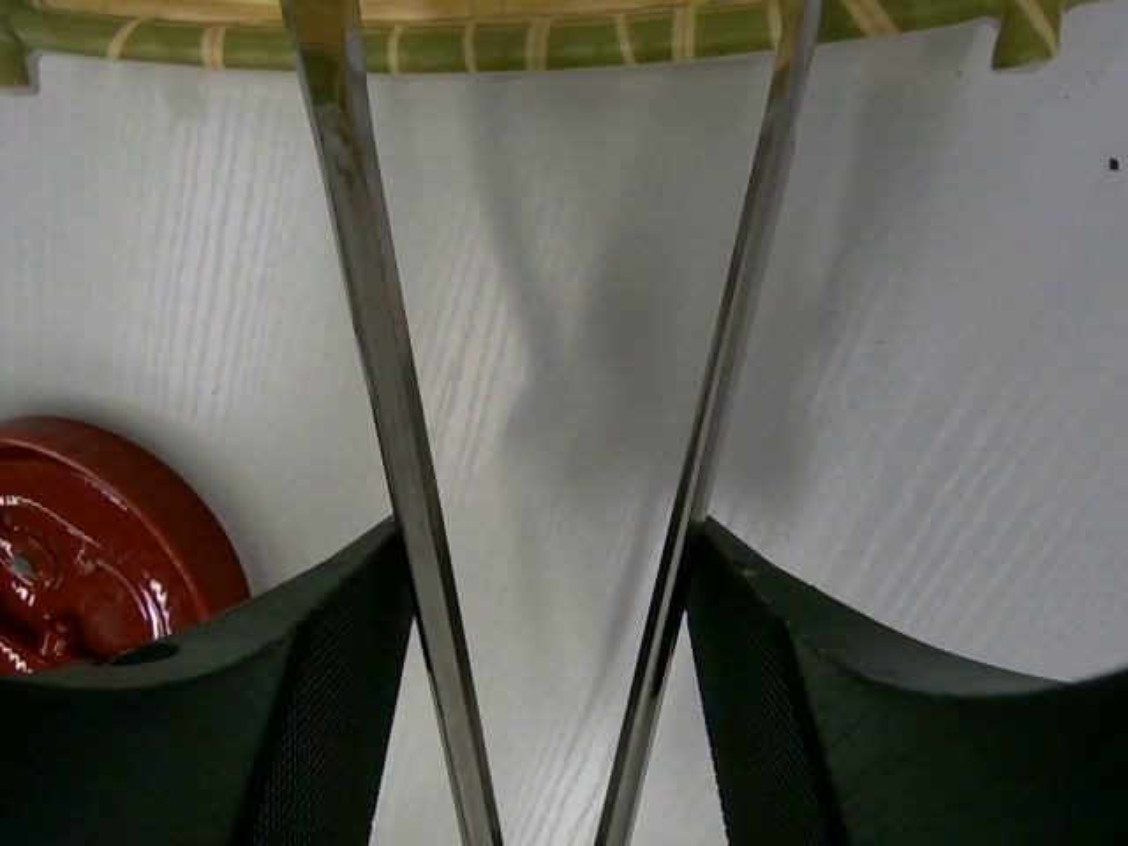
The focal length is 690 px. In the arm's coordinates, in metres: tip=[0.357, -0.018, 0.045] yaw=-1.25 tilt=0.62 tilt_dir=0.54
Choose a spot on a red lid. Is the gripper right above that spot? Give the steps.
Red lid: at (115, 556)
Going straight down, the gripper lands at: (566, 474)
Offset right in the image ~ -0.134 m
Offset up in the image ~ -0.031 m
Image right, in the arm's axes = (cos(yaw), sin(yaw)) = (cos(-1.25), sin(-1.25)) = (0.315, -0.949)
Image up, in the arm's axes = (-sin(yaw), cos(yaw)) = (0.949, 0.315)
Move = offset right * image right + offset up * image up = -0.134 * (0.315, -0.949) + (-0.031) * (0.949, 0.315) = (-0.072, 0.117) m
New position = tip + move = (0.357, -0.018) + (-0.072, 0.117) = (0.285, 0.099) m
Distance to move = sqrt((-0.072)**2 + 0.117**2) = 0.137 m
Lined up (within 0.02 m)? 0.137 >= 0.02, so no
